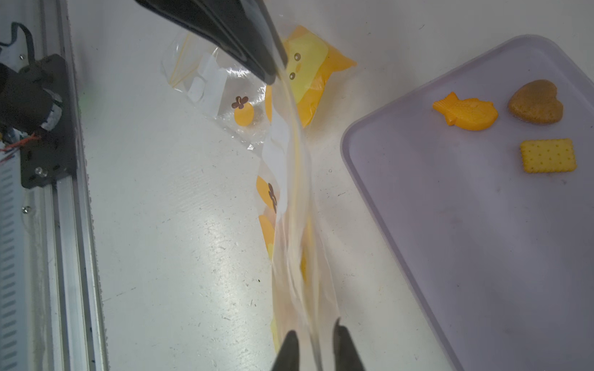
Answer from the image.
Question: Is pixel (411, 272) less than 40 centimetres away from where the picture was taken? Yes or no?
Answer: Yes

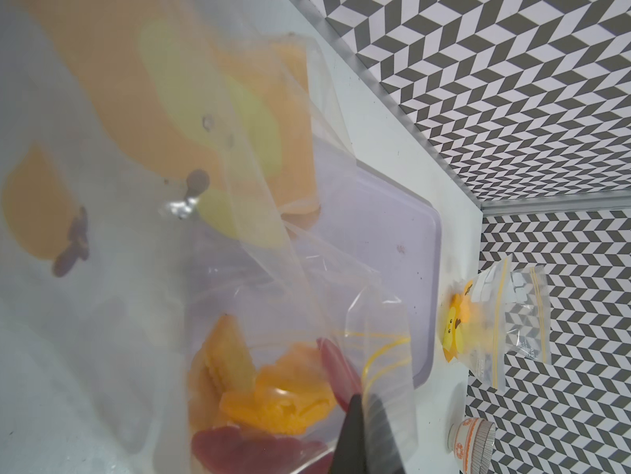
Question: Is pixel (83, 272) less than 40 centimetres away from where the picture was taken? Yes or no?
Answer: Yes

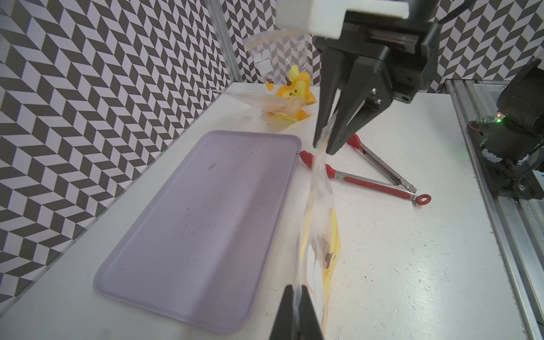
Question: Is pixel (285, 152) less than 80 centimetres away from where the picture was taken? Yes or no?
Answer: Yes

